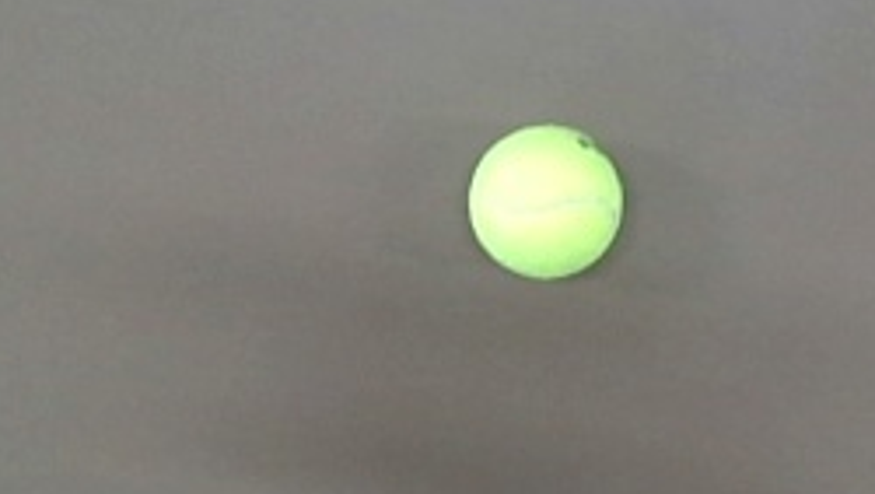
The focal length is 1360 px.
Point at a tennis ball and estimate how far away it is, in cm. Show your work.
Location: (544, 187)
Edges: (546, 124), (546, 278)
Span in the image = 278 - 124 = 154 px
True span ≈ 6.6 cm
Depth = focal length · true span / span in the image = 1360 · 6.6 / 154 = 58.3 cm
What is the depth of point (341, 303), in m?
0.638
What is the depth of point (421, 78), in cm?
61.4
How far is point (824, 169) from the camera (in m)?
0.611
